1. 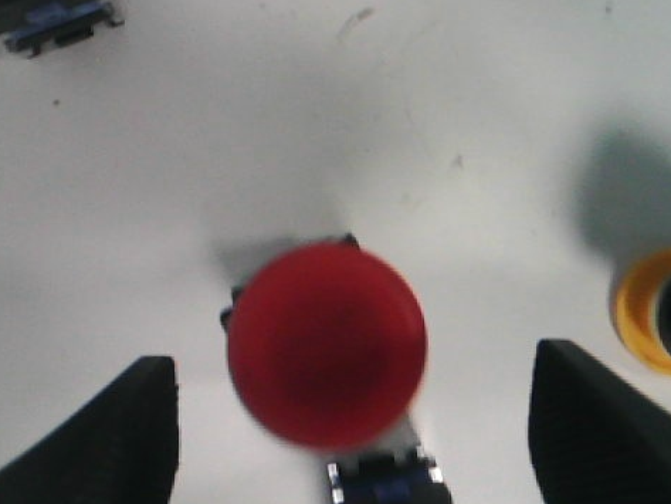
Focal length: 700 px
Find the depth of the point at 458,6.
21.2 centimeters
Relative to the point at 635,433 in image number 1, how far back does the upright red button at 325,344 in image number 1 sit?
5.4 centimeters
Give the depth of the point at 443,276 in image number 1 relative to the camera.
21.5 centimeters
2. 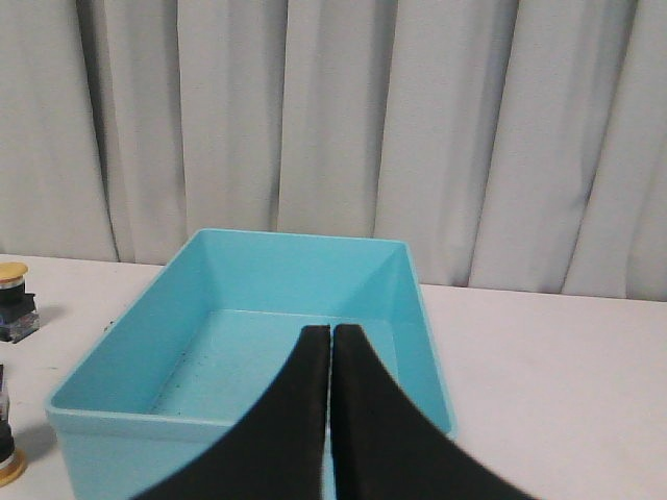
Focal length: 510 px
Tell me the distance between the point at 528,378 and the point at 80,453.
40.3 centimeters
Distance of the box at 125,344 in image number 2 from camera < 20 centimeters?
no
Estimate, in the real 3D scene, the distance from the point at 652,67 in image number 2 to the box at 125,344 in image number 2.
58.5 centimeters
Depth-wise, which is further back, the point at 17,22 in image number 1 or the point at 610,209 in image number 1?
the point at 610,209 in image number 1
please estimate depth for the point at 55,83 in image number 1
20.5 centimeters
